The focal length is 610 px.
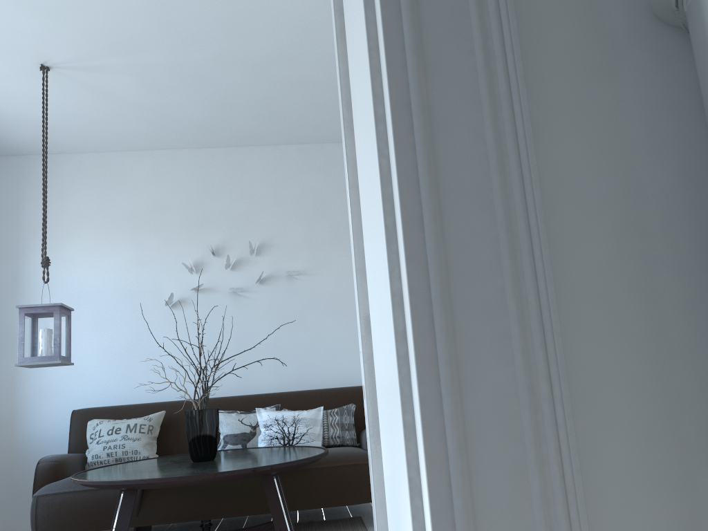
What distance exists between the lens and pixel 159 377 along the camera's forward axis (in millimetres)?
4553

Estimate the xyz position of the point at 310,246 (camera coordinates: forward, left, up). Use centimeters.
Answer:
(485, 34, 24)

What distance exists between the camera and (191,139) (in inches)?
187

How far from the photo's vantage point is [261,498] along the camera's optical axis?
3.52m

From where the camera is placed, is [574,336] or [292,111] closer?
[574,336]

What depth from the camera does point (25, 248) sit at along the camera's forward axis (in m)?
4.65

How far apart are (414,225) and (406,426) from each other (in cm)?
24

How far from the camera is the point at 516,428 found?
0.69 m

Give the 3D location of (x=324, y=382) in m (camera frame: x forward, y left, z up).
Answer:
(4.66, 0.22, -0.80)

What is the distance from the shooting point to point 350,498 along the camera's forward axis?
141 inches

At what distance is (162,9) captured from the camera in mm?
3167

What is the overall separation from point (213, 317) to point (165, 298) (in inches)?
15.4

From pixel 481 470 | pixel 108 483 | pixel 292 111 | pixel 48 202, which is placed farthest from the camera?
pixel 48 202

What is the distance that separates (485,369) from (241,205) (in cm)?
434

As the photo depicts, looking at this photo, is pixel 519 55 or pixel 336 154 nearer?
pixel 519 55

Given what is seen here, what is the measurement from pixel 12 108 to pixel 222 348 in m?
2.16

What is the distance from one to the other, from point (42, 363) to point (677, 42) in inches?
126

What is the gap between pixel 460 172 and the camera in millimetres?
745

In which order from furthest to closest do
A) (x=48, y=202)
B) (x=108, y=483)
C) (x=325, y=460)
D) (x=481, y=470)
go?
1. (x=48, y=202)
2. (x=325, y=460)
3. (x=108, y=483)
4. (x=481, y=470)

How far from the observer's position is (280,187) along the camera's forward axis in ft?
16.1

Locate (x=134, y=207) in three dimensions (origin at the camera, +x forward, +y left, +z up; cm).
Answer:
(478, 171, 54)

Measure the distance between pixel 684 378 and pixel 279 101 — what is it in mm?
3854

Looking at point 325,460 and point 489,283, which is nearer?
point 489,283
